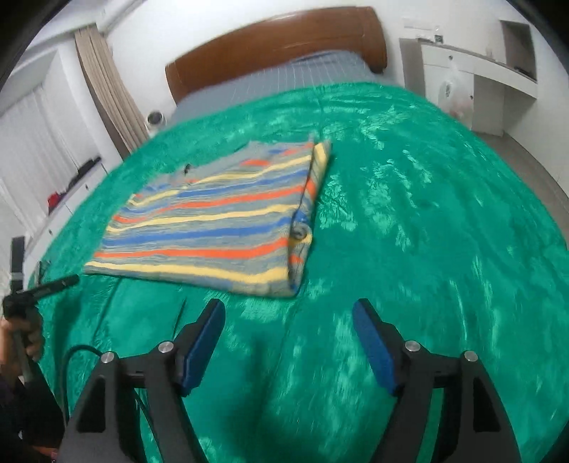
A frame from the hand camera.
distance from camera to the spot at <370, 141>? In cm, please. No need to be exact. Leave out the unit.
31
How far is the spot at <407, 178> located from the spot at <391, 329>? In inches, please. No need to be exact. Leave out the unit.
8
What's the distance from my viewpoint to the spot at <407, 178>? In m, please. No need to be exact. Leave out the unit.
0.23
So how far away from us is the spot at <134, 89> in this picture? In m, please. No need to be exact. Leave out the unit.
1.47
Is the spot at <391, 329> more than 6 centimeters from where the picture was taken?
yes
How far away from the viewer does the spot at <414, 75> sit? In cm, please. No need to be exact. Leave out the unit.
103
